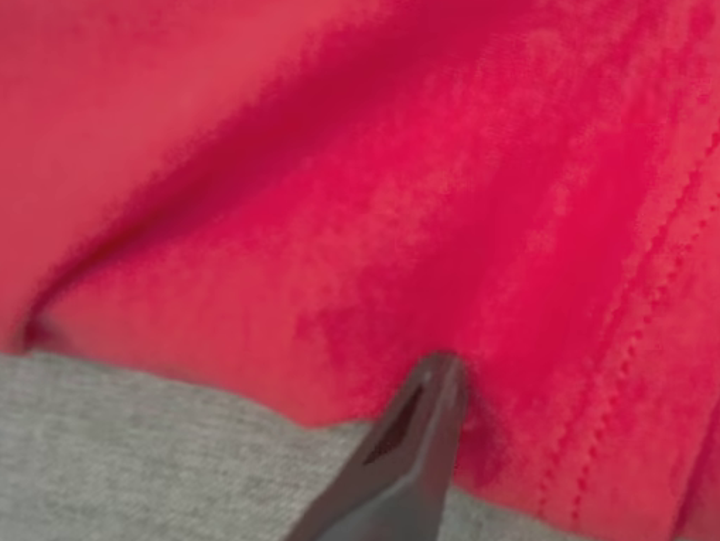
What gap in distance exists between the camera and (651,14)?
104 mm

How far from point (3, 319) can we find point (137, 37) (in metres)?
0.05

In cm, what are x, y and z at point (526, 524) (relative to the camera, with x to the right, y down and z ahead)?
(2.3, 3.7, 9.7)

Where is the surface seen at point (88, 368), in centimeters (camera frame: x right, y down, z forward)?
(-4.2, 1.6, 13.0)

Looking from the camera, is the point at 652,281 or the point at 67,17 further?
the point at 67,17

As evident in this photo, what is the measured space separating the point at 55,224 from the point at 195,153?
0.03 m

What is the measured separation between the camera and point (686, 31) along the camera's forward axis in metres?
0.10

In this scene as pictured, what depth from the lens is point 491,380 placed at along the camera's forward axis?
0.10 metres

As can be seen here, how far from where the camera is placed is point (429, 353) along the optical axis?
4.10 inches

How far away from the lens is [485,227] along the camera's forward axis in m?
0.11

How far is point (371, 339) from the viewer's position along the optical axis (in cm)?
11.2

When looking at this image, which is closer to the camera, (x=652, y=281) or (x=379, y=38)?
(x=652, y=281)

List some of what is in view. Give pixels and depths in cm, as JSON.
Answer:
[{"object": "garment", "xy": [306, 132], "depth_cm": 12.1}]

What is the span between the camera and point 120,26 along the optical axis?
135mm

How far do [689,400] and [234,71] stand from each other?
0.09 meters

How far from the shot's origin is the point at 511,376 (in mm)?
102

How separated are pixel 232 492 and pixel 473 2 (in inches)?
3.33

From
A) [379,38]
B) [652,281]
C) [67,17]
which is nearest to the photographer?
[652,281]
